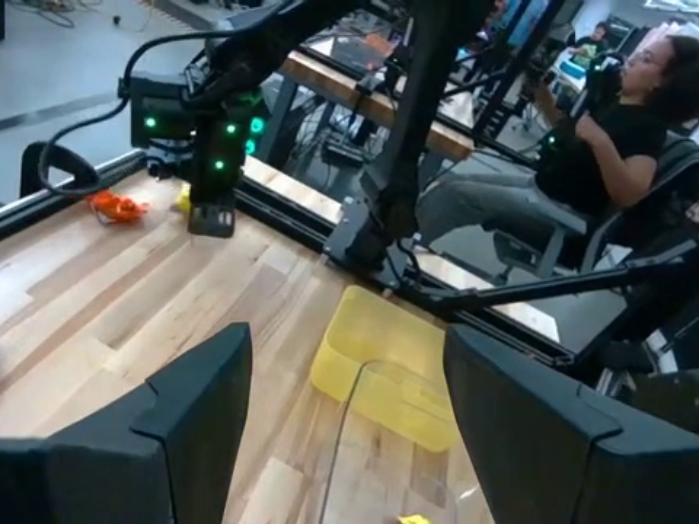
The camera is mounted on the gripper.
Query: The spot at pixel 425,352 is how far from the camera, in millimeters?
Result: 605 millimeters
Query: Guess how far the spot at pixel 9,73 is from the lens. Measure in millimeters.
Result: 2473 millimeters
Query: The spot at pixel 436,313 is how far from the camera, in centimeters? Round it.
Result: 73 centimeters
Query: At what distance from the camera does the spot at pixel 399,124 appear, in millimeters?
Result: 607 millimeters
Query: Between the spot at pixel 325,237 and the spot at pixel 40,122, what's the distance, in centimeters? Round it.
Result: 224 centimeters
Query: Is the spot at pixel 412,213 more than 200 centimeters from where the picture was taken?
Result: No
